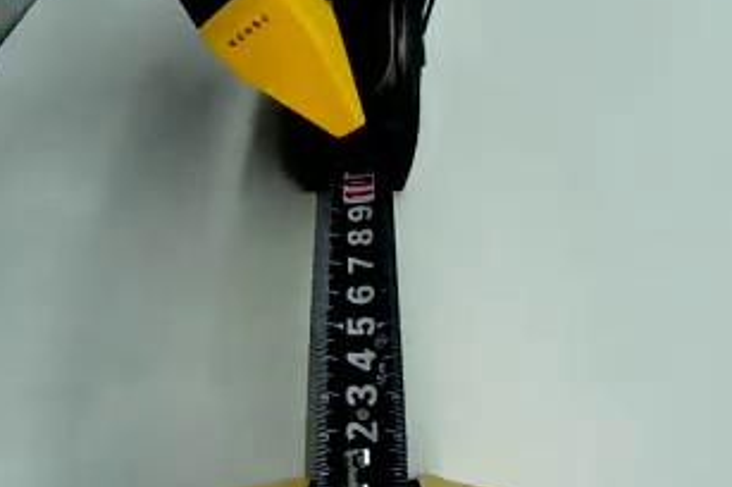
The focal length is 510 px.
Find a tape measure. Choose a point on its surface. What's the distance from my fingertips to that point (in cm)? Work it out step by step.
Where the fingertips would meet: pixel (364, 473), depth ≈ 12.5 cm
Tape measure: pixel (358, 442), depth ≈ 11.9 cm
Ahead = object depth - fingertip depth = 11.9 - 12.5 = -0.6 cm
Right of the fingertips ≈ -0.2 cm
Down from the fingertips ≈ -1.2 cm
Straight-line distance = sqrt(ahead^2 + right^2 + down^2) = sqrt((-0.6)^2 + (-0.2)^2 + (-1.2)^2) = 1.4 cm
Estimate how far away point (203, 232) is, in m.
0.175
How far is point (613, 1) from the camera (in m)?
0.252
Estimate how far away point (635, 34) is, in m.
0.233
